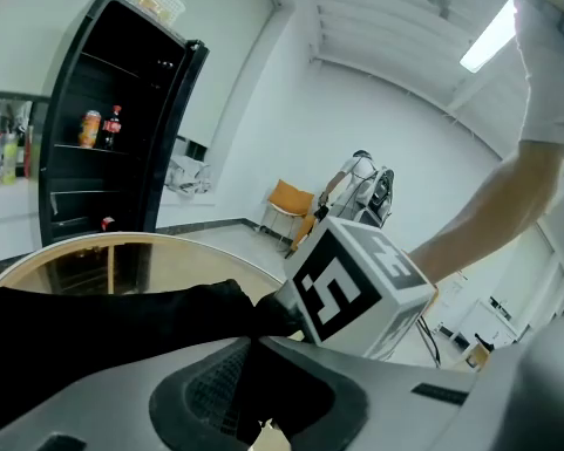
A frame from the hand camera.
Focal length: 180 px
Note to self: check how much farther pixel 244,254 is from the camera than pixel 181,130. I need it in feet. Approximately 1.4 ft
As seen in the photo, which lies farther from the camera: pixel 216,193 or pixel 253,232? Pixel 253,232
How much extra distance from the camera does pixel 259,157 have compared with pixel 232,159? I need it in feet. Approximately 1.6 ft
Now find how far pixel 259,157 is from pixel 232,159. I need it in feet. Approximately 1.9 ft
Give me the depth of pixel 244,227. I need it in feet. Approximately 7.9 ft
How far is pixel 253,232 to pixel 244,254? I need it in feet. Approximately 2.7 ft
